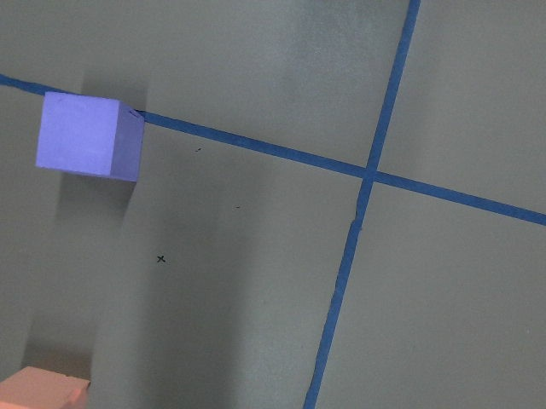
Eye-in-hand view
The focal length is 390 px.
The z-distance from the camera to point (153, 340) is 36.2cm.
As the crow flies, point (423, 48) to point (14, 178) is 40.0cm.
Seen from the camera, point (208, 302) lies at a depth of 36.3cm.
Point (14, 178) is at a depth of 36.6cm.
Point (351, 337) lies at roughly 36.2cm from the camera.
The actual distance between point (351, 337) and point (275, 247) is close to 10.9cm.
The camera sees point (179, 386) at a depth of 36.1cm.
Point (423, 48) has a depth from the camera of 37.0cm.
